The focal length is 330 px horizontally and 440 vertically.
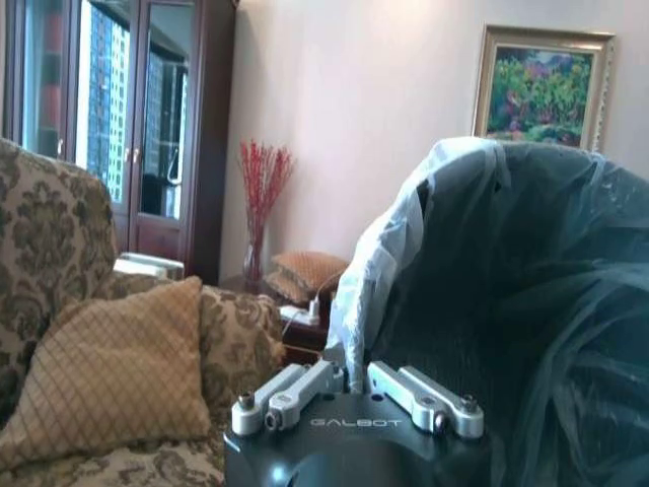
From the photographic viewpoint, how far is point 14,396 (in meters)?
0.838

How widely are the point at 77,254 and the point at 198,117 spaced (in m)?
1.268

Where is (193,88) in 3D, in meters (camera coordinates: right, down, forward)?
(-0.886, -0.767, 2.150)

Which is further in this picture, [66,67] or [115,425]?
[66,67]

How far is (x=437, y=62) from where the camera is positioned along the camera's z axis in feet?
7.515

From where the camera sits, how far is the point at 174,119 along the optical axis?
222.8 cm

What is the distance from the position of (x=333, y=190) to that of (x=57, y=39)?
2145 millimetres

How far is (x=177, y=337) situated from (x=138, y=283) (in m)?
0.338

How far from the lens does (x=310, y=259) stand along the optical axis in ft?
6.821

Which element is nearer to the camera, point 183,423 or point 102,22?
point 183,423

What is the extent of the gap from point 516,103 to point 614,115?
59.6 cm

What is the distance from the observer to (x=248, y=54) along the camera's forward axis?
2523mm

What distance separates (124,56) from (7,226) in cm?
176.0

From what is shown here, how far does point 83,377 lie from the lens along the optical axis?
804 millimetres

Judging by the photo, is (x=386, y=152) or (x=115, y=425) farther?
(x=386, y=152)

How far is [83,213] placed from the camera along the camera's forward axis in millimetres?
1099

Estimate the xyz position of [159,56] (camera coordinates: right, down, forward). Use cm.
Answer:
(-114.5, -95.9, 222.2)

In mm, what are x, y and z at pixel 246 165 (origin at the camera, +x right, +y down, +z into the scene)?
(-573, -417, 2310)

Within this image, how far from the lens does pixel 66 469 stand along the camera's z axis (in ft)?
2.245

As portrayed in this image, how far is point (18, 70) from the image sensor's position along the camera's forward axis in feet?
7.874

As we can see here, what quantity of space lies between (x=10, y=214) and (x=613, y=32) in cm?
309.8
